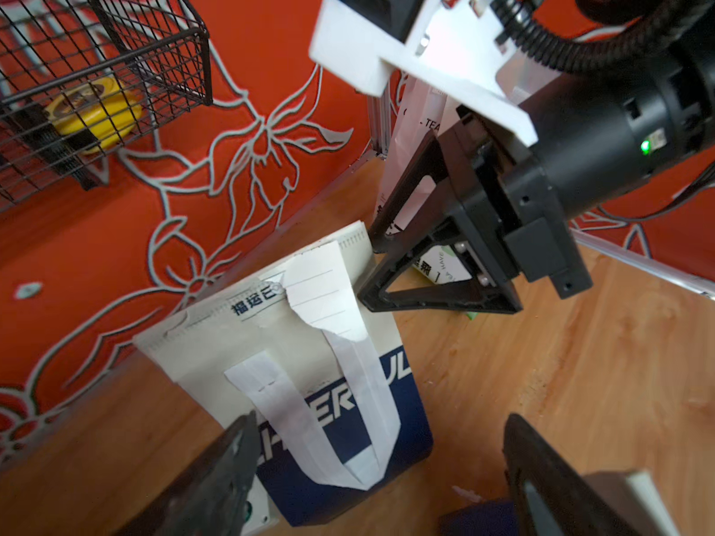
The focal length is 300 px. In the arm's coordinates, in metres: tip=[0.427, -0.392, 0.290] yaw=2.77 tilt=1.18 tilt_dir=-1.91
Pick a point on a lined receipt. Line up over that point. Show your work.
Lined receipt: at (316, 280)
Spot straight below the gripper: (398, 503)
Error right in the image ≈ -0.032 m
Error up in the image ≈ 0.067 m
Image right, in the arm's axes = (cos(yaw), sin(yaw)) = (cos(2.77), sin(2.77)) = (-0.932, 0.363)
Image up, in the arm's axes = (-sin(yaw), cos(yaw)) = (-0.363, -0.932)
Move = error right × image right + error up × image up = -0.032 × (-0.932, 0.363) + 0.067 × (-0.363, -0.932) = (0.006, -0.074) m
New position = tip + move = (0.427, -0.392) + (0.006, -0.074) = (0.433, -0.466) m
Length of the move = √(0.006² + (-0.074)²) = 0.074 m
Lined up before moving (within 0.02 m)? 0.074 ≥ 0.02, so no
